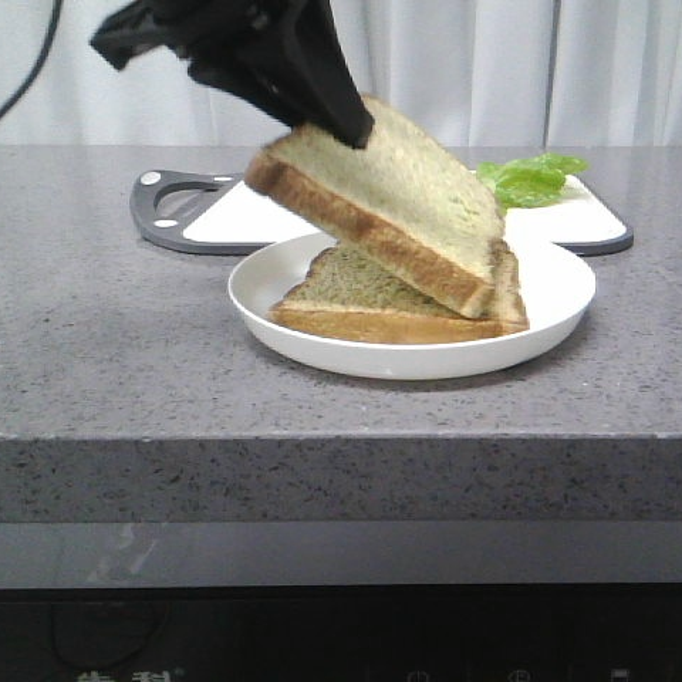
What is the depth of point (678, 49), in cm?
80.2
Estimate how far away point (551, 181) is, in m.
0.536
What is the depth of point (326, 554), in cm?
30.4
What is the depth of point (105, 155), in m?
0.861
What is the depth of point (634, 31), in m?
0.817
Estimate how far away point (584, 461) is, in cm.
26.3
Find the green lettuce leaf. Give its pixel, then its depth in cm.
(529, 179), 54.6 cm
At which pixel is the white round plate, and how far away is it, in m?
(557, 287), 0.379 m
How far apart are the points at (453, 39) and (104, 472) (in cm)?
70.6
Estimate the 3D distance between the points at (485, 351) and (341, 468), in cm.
7.3
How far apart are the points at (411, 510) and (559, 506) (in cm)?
5.7
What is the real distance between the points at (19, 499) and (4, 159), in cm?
73.8
